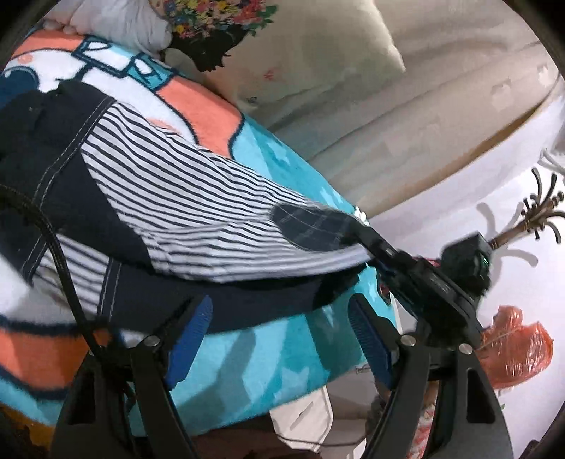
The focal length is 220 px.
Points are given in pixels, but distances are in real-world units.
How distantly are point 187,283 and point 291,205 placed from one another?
147 millimetres

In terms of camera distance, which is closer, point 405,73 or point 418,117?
point 405,73

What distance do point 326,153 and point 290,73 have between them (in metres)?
0.234

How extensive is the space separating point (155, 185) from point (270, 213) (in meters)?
0.115

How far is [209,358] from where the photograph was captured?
12.3cm

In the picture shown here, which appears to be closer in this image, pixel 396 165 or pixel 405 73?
pixel 405 73

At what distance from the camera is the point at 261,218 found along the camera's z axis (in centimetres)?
20.1

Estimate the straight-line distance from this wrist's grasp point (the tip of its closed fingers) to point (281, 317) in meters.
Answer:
0.076

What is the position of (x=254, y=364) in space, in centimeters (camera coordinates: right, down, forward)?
(-2.0, 9.9, 14.8)

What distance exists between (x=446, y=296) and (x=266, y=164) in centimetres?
27.1

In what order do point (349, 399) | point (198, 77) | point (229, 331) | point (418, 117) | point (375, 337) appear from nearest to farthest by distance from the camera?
point (375, 337), point (229, 331), point (198, 77), point (418, 117), point (349, 399)

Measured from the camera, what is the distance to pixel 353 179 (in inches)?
21.11

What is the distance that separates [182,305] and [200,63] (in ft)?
0.955

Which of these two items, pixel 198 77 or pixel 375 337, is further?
pixel 198 77

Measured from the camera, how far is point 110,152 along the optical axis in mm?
92

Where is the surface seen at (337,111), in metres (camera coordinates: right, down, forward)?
(0.104, -0.235, 0.346)

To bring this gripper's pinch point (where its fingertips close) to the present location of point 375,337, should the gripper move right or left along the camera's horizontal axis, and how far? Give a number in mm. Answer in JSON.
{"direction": "right", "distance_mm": 39}

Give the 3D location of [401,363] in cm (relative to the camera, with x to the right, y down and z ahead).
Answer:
(4.4, 4.6, 6.0)

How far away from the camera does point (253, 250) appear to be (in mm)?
166

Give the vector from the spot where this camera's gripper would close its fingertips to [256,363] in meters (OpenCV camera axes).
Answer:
(-0.019, 0.065, 0.019)

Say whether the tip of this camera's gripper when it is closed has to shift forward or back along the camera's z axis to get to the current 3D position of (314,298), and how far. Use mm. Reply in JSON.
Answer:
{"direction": "forward", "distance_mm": 90}

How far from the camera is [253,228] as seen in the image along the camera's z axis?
182 millimetres

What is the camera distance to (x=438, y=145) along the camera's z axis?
0.420m

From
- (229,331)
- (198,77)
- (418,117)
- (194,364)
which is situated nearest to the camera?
(194,364)

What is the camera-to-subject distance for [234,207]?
0.182 m

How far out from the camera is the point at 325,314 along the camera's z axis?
254mm

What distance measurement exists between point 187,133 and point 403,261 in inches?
9.73
